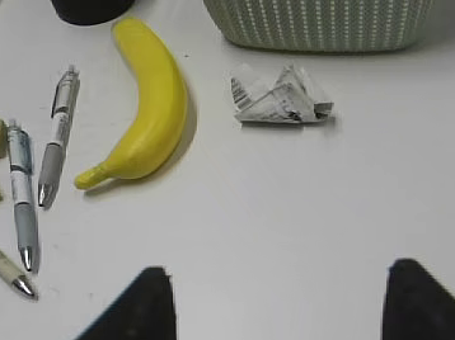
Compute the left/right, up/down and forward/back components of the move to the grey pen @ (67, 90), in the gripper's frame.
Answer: left 16.5 cm, down 7.3 cm, forward 39.8 cm
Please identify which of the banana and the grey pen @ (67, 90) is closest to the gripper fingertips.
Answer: the banana
